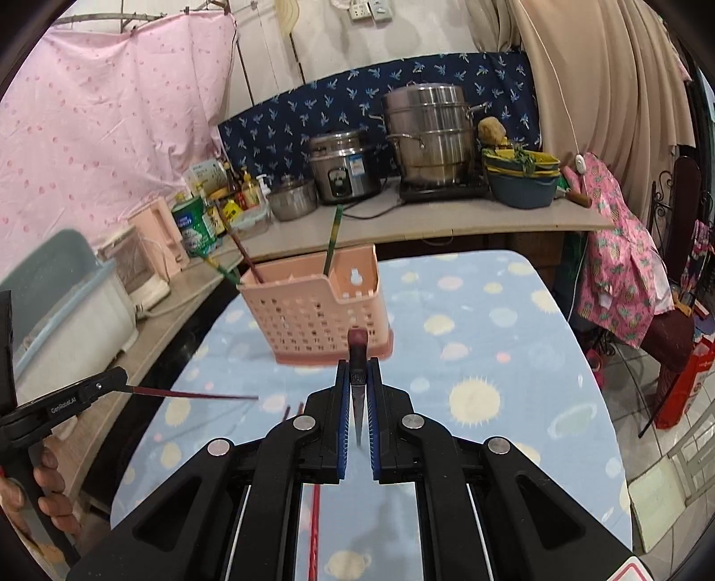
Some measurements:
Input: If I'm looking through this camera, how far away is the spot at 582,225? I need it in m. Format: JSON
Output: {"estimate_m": 0.523}
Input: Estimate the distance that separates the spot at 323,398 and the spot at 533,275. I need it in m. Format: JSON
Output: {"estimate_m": 0.504}
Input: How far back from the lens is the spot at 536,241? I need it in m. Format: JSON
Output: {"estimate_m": 0.680}
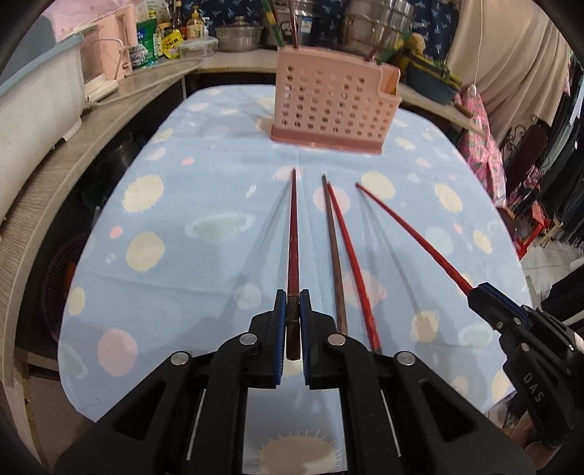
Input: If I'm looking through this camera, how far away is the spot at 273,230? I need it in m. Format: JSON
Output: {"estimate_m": 0.231}
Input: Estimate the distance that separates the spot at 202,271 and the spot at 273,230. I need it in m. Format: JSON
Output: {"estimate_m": 0.083}
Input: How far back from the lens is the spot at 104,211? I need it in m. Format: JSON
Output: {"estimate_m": 0.219}
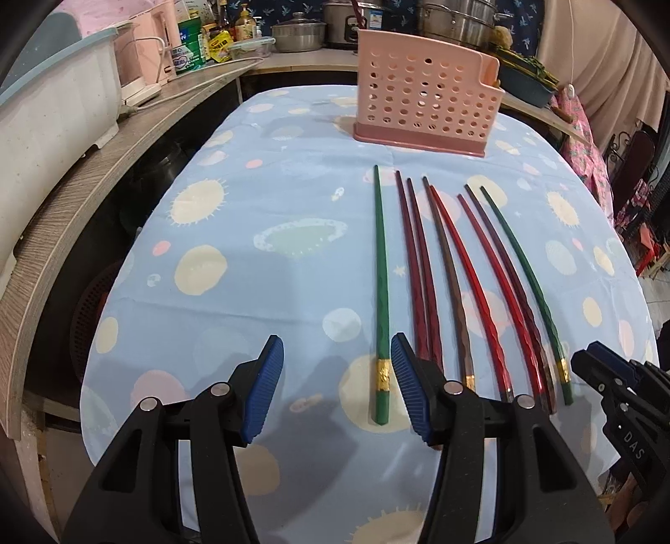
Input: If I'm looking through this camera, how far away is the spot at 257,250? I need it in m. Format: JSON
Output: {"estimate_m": 0.197}
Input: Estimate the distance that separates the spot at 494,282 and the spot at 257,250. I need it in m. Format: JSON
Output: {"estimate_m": 0.194}
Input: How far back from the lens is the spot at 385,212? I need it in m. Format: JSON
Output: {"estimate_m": 0.222}
